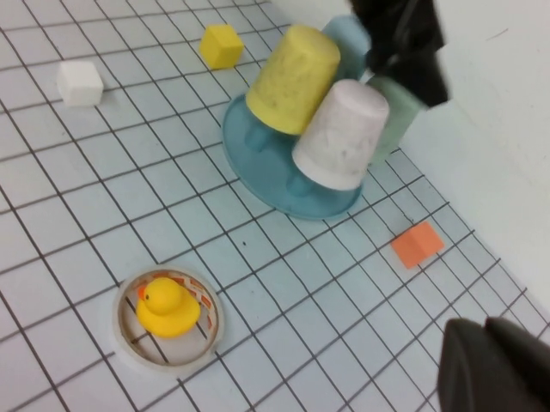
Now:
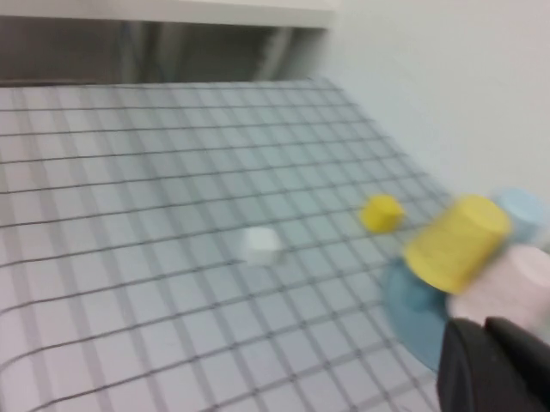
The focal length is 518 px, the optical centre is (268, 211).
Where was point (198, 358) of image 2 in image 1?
[15, 209]
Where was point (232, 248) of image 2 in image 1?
[44, 86]
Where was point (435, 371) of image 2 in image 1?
[269, 203]
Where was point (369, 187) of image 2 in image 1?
[209, 15]
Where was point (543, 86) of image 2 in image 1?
out of view
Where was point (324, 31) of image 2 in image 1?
out of view
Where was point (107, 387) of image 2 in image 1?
out of view
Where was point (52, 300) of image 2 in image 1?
out of view
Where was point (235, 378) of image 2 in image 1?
[59, 227]
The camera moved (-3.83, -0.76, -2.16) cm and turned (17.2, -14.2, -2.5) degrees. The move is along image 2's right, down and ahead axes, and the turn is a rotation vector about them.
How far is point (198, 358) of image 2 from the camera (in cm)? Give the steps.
Same point in image 1: (15, 209)
Lens distortion: small
Without the rotation = (15, 209) rotated by (-17.2, 14.2, 2.5) degrees = (150, 355)
Shift in x = 150 - 198 = -48 px
Pixels from centre = 150 - 268 = -118 px
Depth = (focal length × move right - pixels from centre × move ahead) / shift = (518 × (-3.83) - (-118) × (-2.16)) / (-48) = (-1983.94 - 254.88) / (-48) = -2238.82 / (-48) = 46.6 cm
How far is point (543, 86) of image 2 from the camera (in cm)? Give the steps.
Same point in image 1: out of view, so can't triangulate
Estimated depth ≈ 62.2 cm
